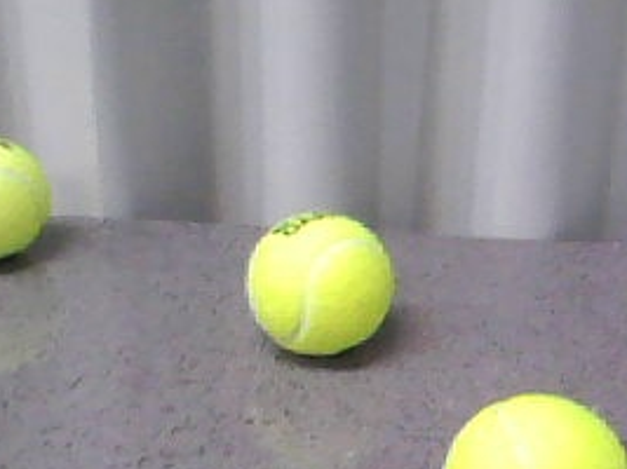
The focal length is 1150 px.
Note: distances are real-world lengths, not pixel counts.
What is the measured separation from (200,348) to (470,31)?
250 millimetres

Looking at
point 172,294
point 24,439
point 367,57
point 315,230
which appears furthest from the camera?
point 367,57

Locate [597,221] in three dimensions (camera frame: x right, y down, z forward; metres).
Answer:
(0.178, -0.008, 0.712)

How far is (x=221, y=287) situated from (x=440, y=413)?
16.4 cm

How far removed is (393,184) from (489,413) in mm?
338

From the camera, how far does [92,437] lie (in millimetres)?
492

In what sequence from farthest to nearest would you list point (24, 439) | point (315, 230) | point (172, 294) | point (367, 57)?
point (367, 57)
point (172, 294)
point (315, 230)
point (24, 439)

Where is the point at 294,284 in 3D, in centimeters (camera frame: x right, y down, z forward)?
(-0.8, 2.3, 52.2)

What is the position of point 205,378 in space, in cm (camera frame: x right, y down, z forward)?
(-4.9, 6.6, 53.4)

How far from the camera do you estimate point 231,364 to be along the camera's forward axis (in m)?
0.548

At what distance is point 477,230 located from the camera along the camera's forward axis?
2.337 feet

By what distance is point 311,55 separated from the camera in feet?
2.206

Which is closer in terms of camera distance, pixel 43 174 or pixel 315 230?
pixel 315 230

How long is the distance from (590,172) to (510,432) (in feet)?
1.131

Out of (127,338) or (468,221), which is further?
(468,221)

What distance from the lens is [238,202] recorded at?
0.740 m

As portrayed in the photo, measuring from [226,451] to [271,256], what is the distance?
9.7 centimetres

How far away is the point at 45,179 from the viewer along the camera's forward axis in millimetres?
651

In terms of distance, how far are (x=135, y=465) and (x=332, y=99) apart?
284 mm

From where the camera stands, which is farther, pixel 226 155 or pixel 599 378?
pixel 226 155

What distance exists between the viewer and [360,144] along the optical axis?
0.702 metres

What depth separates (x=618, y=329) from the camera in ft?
1.913

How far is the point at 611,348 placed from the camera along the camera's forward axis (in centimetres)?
56.4
